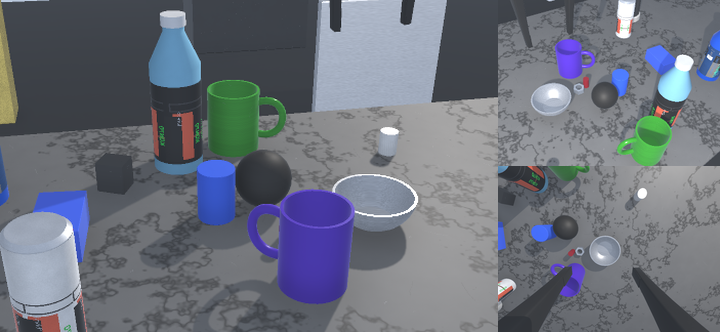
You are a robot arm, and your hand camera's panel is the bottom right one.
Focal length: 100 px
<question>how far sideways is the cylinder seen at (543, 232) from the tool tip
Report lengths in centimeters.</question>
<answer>Roughly 15 cm left for the cylinder seen at (543, 232).</answer>
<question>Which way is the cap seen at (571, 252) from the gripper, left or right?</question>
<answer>Left, that's it.</answer>
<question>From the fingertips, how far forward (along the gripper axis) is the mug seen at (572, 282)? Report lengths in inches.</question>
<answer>Still 8 in.</answer>
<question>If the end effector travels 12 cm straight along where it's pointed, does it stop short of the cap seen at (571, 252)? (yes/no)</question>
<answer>Yes.</answer>
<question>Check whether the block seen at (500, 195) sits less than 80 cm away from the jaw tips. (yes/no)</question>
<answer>Yes.</answer>
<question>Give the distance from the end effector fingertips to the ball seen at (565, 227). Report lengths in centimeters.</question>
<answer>18 cm away.</answer>
